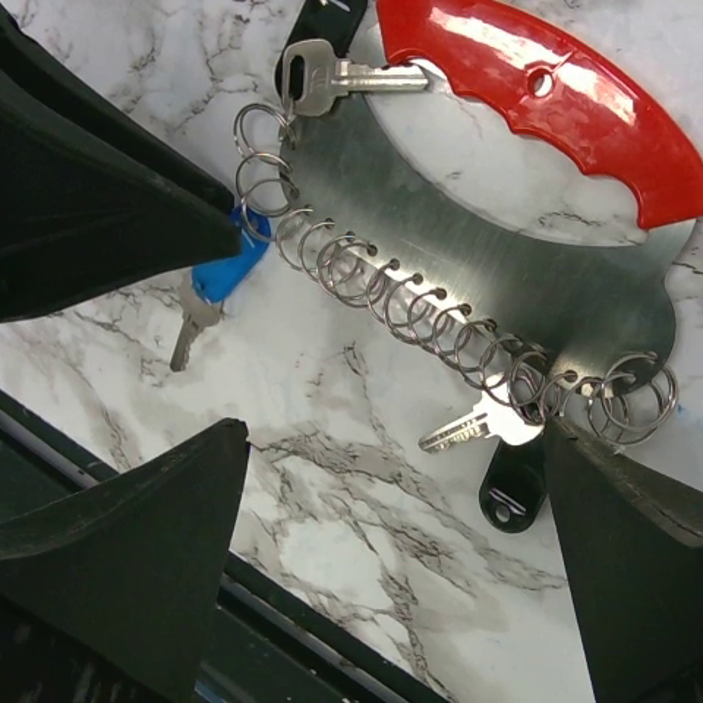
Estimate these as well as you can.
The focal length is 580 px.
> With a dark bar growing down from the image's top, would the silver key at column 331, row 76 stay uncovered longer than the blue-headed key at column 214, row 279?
No.
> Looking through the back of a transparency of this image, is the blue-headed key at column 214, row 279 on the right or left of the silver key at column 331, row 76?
Right.
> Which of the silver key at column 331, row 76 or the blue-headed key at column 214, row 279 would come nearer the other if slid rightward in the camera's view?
The blue-headed key.
